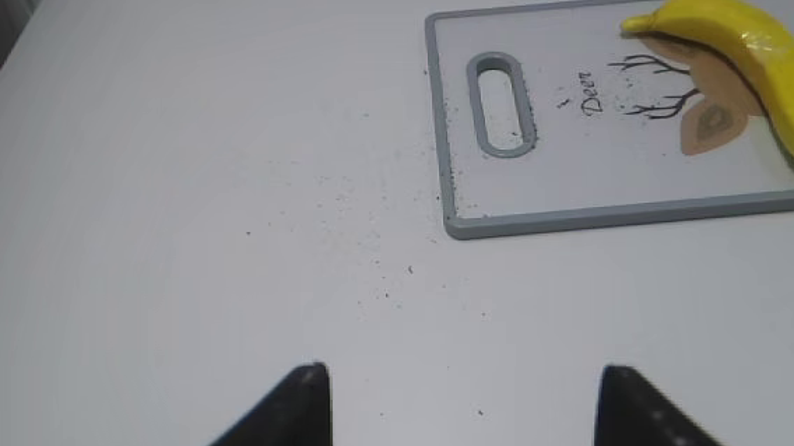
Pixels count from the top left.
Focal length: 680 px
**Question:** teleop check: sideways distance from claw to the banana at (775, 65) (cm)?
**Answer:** 20.5 to the right

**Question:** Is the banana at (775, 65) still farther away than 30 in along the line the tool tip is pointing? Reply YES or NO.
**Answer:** NO

